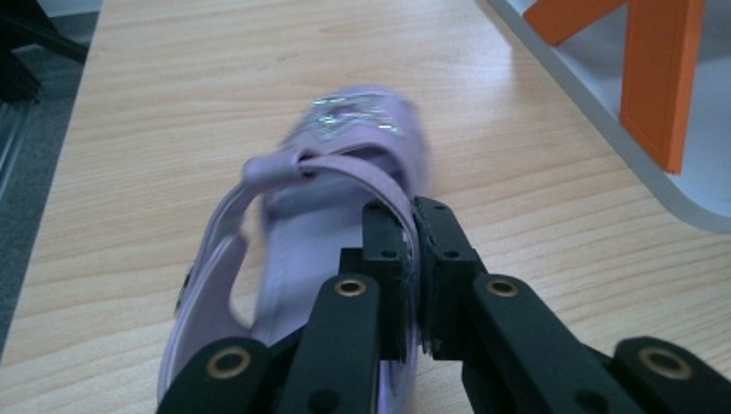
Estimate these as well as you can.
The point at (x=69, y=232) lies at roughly 18 centimetres from the camera.
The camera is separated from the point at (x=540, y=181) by 19 centimetres.
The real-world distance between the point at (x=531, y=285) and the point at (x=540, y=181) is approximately 6 centimetres.
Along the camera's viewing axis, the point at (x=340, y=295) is 7 centimetres out.
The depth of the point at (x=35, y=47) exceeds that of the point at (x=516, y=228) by 101 centimetres.
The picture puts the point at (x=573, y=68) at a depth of 22 centimetres.
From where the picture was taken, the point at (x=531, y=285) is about 16 centimetres away.
